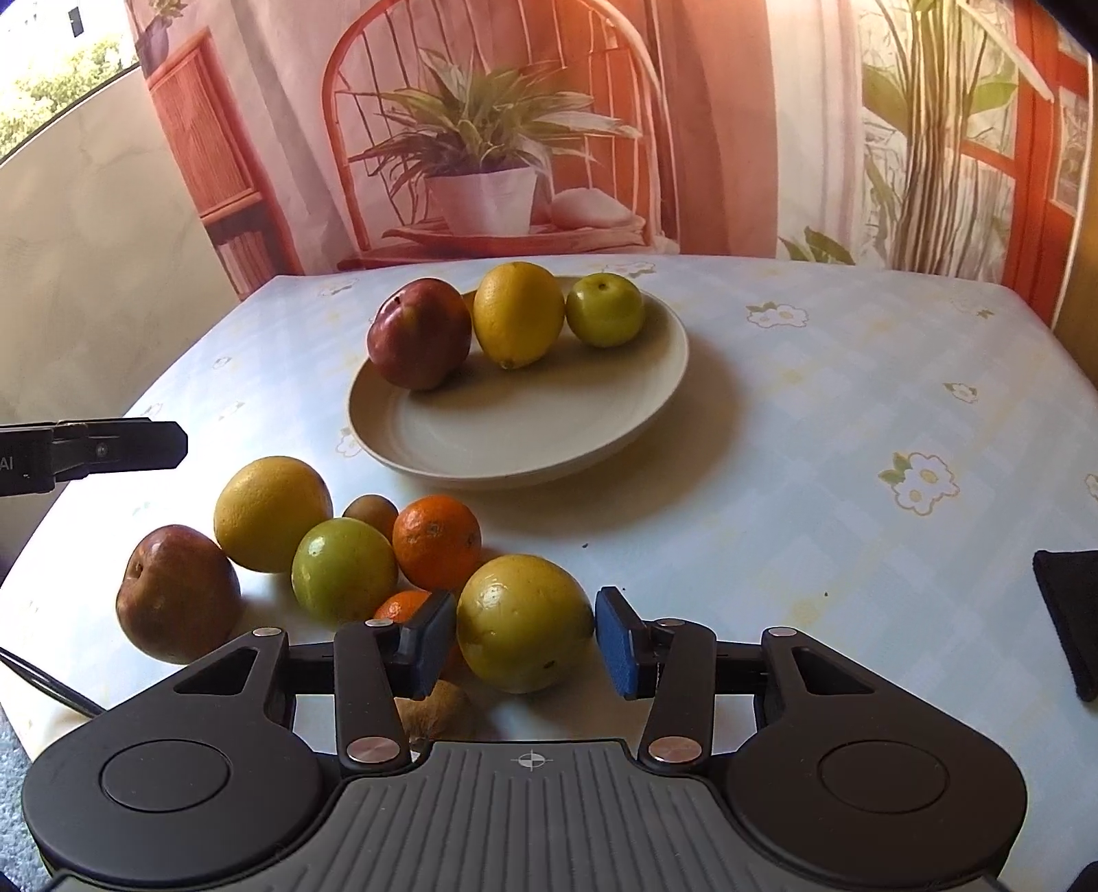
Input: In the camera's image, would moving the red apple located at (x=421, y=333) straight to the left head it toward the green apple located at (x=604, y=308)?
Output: no
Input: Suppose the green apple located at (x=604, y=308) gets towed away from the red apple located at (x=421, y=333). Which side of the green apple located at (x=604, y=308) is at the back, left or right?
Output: left
